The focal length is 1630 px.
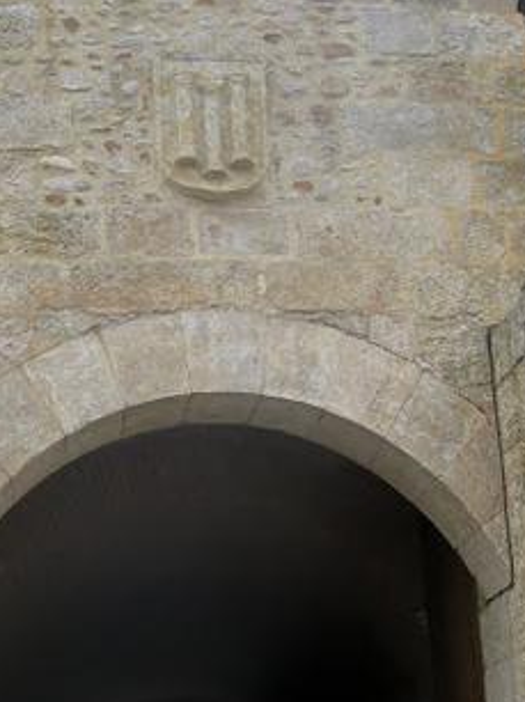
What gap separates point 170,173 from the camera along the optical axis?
5.98 metres

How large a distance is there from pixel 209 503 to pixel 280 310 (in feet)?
10.7

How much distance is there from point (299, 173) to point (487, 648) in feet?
6.24

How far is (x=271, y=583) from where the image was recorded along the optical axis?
33.5 feet

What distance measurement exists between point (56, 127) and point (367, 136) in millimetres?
1176

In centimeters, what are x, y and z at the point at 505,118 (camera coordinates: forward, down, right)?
(631, -89, 93)

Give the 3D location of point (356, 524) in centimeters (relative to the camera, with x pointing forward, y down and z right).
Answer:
(860, 91, 49)

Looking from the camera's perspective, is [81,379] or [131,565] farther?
[131,565]

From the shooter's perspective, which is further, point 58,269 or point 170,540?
point 170,540

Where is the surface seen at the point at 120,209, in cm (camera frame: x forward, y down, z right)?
(594, -52, -52)

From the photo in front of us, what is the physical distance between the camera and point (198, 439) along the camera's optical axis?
828cm

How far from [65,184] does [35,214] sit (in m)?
0.16

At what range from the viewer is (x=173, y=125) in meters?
6.04

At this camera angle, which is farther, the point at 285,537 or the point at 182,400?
the point at 285,537

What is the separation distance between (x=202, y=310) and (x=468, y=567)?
55.3 inches

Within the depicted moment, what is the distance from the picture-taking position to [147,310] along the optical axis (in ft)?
19.2

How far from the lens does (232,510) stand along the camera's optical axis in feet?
29.7

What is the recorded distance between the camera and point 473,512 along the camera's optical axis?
5807 mm

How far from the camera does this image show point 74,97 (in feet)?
19.9

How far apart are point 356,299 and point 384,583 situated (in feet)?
10.4

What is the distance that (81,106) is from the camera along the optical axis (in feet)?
19.9
